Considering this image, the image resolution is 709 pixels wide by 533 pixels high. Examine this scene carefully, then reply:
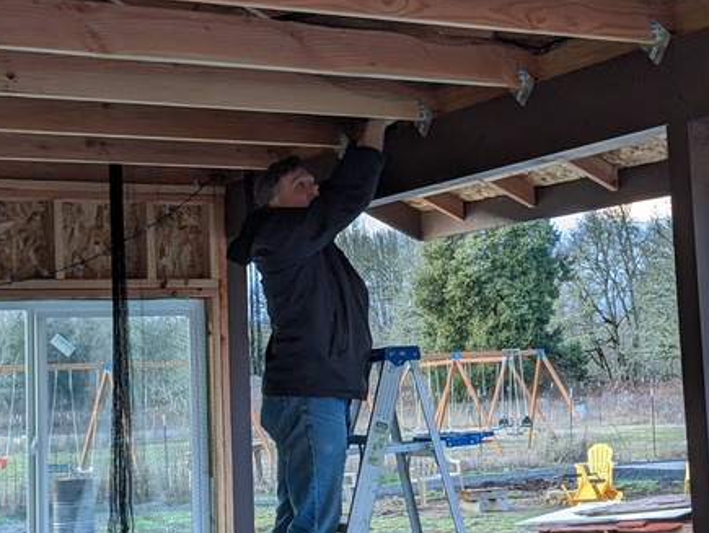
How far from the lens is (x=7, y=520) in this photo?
20.3ft

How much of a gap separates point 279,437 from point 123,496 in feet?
6.40

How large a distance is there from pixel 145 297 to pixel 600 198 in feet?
7.83

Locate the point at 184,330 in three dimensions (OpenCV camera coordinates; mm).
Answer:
(-893, 333, 6546)

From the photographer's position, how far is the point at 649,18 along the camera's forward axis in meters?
3.77

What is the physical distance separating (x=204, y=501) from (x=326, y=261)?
96.8 inches

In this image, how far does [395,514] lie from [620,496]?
2598 mm

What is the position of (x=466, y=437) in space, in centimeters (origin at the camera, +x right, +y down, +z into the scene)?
(43, 65, 473)

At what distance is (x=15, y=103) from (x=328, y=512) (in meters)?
2.03

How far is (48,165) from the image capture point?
6097 millimetres

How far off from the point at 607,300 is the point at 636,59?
15.5 meters

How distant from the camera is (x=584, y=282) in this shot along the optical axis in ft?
63.7

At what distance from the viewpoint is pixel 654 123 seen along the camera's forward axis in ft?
12.6

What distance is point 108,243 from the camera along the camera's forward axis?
21.0 feet

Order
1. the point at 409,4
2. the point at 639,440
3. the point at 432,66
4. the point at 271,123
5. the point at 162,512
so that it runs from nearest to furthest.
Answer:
1. the point at 409,4
2. the point at 432,66
3. the point at 271,123
4. the point at 162,512
5. the point at 639,440

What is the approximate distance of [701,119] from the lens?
368 centimetres

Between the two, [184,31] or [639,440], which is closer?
[184,31]

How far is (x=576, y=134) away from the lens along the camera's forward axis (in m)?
4.19

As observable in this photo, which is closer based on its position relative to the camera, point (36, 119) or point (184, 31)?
point (184, 31)

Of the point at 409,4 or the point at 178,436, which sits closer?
the point at 409,4

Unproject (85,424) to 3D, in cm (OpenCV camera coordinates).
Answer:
(-136, 79, 630)

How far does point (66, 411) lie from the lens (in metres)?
6.29

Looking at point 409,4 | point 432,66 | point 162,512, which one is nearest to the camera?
point 409,4
